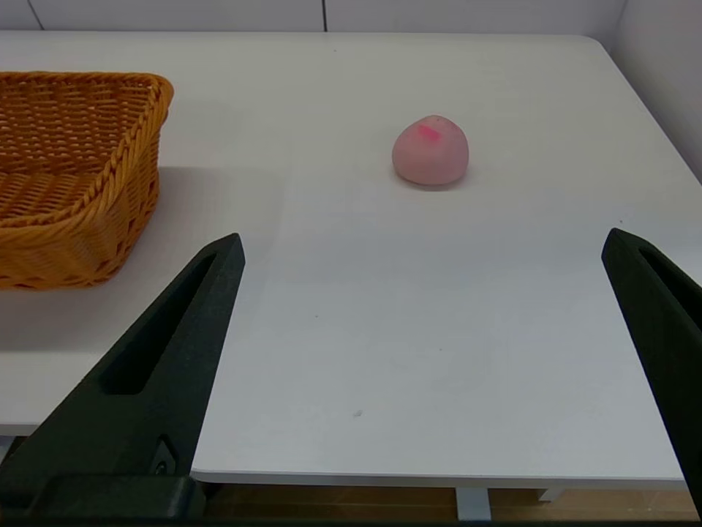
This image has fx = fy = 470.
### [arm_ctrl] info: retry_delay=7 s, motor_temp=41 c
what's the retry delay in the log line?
the retry delay is 7 s.

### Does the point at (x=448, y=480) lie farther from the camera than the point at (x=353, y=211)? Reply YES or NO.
NO

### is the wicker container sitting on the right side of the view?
no, it's on the left

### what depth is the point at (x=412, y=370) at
273 mm

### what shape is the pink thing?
it's a rounded lump, a bit like a dome.

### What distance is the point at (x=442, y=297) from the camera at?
309 mm

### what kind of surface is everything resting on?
it's all on a plain white tabletop.

